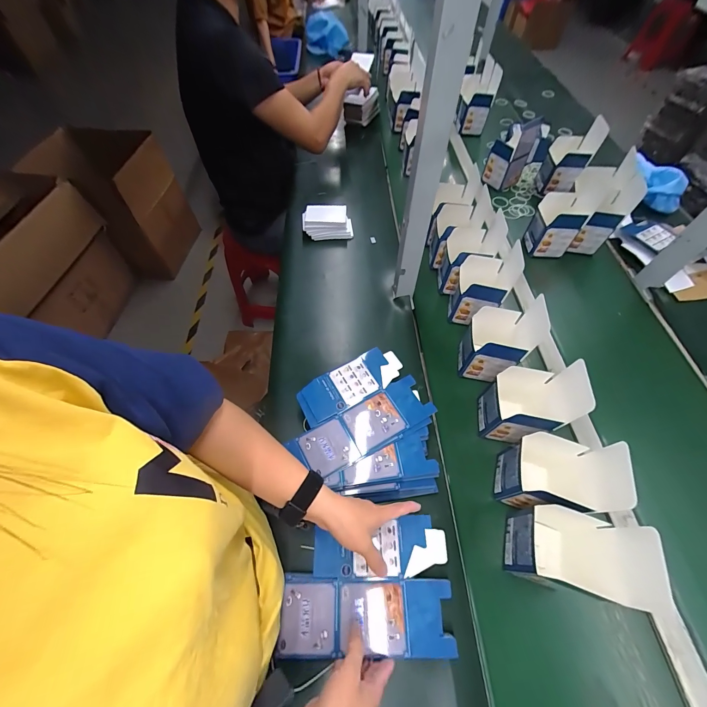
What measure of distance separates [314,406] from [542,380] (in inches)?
14.91

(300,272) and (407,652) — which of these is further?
(300,272)

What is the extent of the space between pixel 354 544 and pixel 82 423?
0.974ft

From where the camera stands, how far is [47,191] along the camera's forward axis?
1.21 m

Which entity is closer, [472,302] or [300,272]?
[472,302]

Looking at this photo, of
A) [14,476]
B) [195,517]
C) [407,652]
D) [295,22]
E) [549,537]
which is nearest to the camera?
[14,476]

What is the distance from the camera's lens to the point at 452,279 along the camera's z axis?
2.260ft

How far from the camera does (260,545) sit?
1.202 feet

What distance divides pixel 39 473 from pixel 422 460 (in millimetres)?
429

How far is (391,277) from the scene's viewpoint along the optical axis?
0.75 metres

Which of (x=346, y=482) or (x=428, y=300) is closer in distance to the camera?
(x=346, y=482)

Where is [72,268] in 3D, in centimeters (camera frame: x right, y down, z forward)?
(-124.9, -37.9, 139.9)

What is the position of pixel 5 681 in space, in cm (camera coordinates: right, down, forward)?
(-14.5, 13.7, 13.1)

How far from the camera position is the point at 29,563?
0.485ft

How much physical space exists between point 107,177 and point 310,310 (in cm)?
122.5

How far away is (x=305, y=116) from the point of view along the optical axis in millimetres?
835

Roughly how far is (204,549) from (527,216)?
3.293 feet

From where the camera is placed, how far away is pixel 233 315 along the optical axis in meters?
1.59

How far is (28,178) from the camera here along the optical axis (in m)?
1.20

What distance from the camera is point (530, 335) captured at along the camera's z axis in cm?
57.6

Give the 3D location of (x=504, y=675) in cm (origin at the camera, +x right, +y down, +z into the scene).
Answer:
(21.9, 46.6, 45.6)

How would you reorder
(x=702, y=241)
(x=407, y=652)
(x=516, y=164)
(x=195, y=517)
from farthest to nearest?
(x=516, y=164) → (x=702, y=241) → (x=407, y=652) → (x=195, y=517)

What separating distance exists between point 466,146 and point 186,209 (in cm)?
133.1
